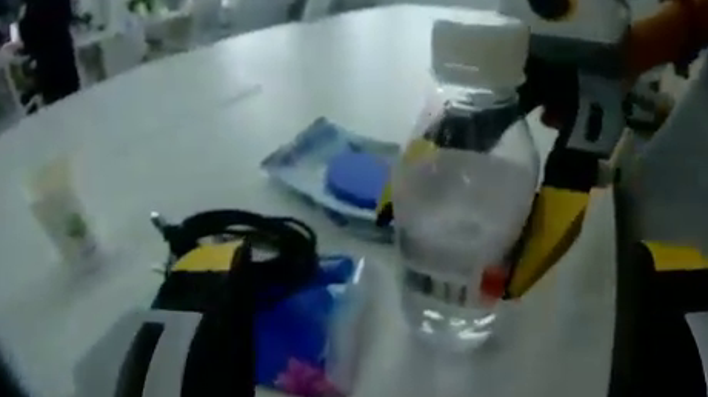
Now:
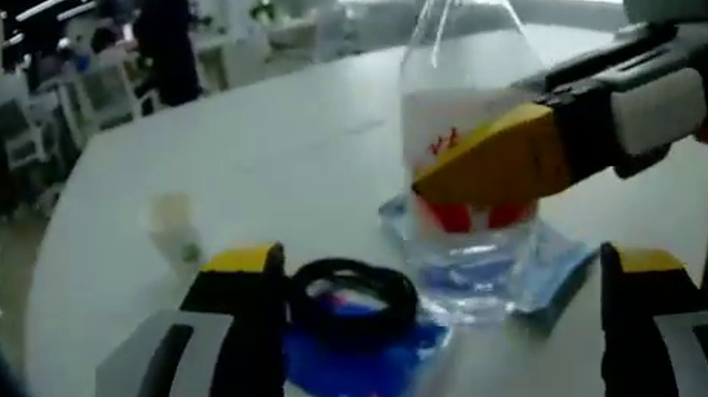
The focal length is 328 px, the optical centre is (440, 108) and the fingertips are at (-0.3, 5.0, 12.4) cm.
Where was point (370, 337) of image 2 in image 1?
[267, 288]
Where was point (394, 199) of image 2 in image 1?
[277, 152]
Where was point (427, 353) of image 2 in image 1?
[338, 289]
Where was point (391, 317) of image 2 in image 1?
[286, 264]
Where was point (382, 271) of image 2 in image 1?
[276, 221]
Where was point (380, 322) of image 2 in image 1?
[278, 266]
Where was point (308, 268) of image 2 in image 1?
[192, 222]
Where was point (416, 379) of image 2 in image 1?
[334, 326]
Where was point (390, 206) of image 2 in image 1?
[274, 159]
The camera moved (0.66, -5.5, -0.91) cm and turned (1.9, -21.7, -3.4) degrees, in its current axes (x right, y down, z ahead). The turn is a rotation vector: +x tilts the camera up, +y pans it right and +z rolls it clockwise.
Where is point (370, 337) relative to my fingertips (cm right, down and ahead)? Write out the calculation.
In image 1: (267, 288)
Lens distortion: too large to triangulate
Estimated depth ≈ 17.8 cm
Right of the camera ≈ -4.8 cm
Down from the camera ≈ 15.5 cm
From the fingertips = (right, down, depth) - fingertips = (-4.8, 15.5, 17.8) - (-0.3, 5.0, 12.4) = (-4.5, 10.5, 5.4) cm
Would the fingertips close on that exact spot? no
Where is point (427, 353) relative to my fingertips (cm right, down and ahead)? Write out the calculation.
In image 1: (338, 289)
Lens distortion: too large to triangulate
Estimated depth ≈ 16.2 cm
Right of the camera ≈ -0.9 cm
Down from the camera ≈ 15.3 cm
From the fingertips = (right, down, depth) - fingertips = (-0.9, 15.3, 16.2) - (-0.3, 5.0, 12.4) = (-0.6, 10.3, 3.8) cm
Would the fingertips close on that exact spot? no
